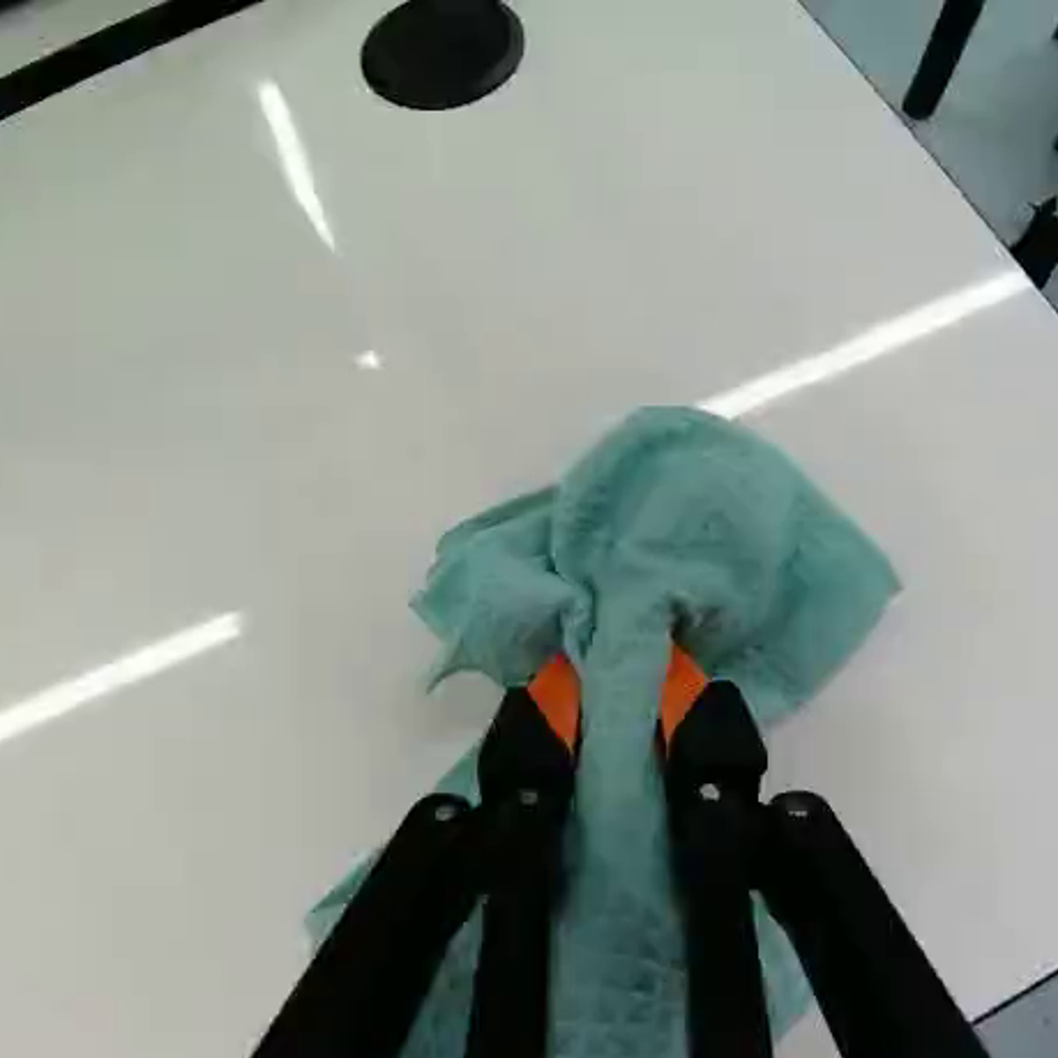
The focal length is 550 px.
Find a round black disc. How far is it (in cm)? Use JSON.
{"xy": [441, 51], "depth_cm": 29.3}
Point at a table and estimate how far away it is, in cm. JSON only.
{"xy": [155, 487], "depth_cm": 23.9}
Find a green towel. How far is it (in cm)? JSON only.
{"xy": [713, 510], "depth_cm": 14.8}
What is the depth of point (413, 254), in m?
0.265
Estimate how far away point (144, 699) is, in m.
0.217
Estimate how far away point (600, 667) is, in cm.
13.2
